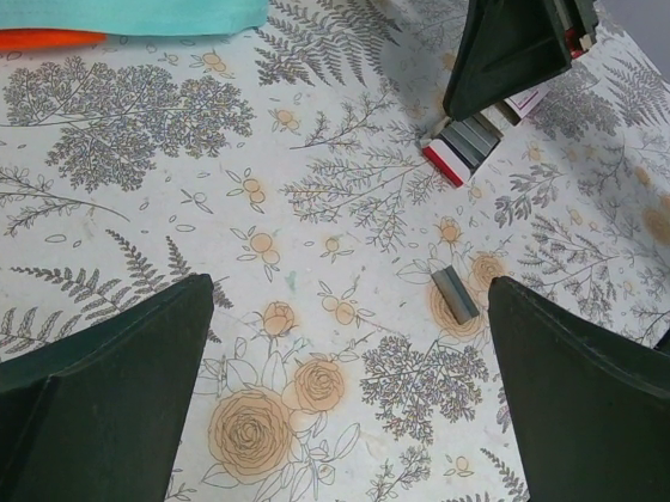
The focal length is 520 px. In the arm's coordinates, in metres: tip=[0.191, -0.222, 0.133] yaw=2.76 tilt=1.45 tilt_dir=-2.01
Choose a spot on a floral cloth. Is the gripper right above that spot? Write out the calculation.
Floral cloth: at (83, 173)
Going straight down, the gripper lands at: (246, 387)
Offset right in the image ≈ -0.096 m
Offset up in the image ≈ 0.095 m
Image right, in the arm's axes = (cos(yaw), sin(yaw)) = (cos(2.76), sin(2.76)) = (-0.928, 0.372)
Image up, in the arm's axes = (-sin(yaw), cos(yaw)) = (-0.372, -0.928)
Move = offset right × image right + offset up × image up = -0.096 × (-0.928, 0.372) + 0.095 × (-0.372, -0.928) = (0.054, -0.124) m
Goal = tip + move = (0.191, -0.222) + (0.054, -0.124) = (0.245, -0.346) m
Length of the move = √(0.054² + (-0.124)²) = 0.135 m
Lined up (within 0.02 m)? 0.135 ≥ 0.02, so no
